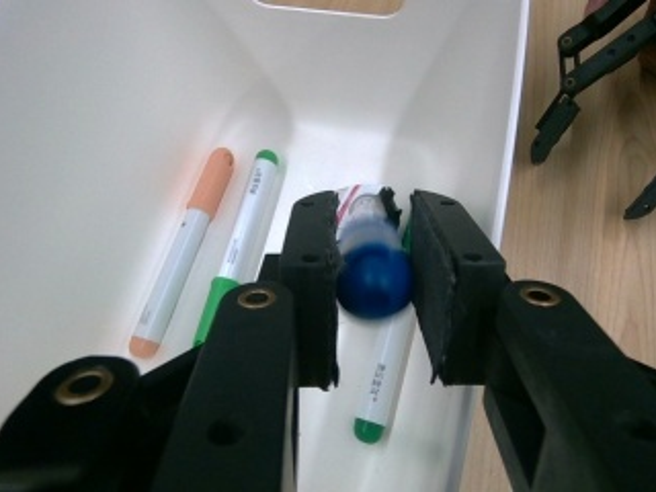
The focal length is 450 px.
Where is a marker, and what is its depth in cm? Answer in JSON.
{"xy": [201, 208], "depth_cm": 26.7}
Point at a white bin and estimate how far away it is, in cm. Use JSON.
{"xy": [85, 97], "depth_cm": 20.4}
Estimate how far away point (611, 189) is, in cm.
26.6
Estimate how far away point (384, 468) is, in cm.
21.8
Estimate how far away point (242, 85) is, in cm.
28.0
